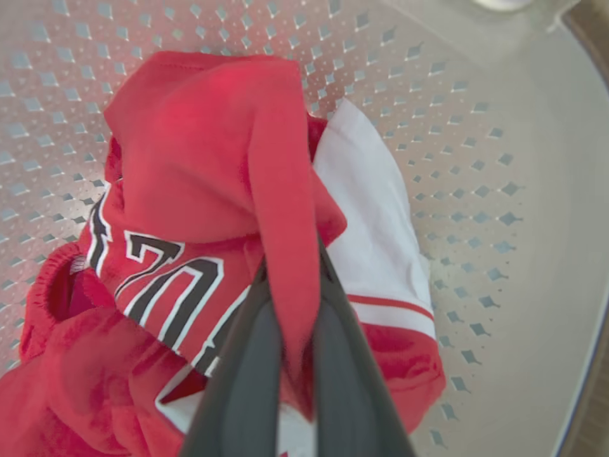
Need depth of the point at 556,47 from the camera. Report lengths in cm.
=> 9.4cm.
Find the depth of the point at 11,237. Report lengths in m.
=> 0.134m.
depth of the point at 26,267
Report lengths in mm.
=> 150mm.
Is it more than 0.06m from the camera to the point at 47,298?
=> Yes.
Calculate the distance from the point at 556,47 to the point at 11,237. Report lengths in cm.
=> 22.6cm.
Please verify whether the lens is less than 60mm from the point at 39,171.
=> No.
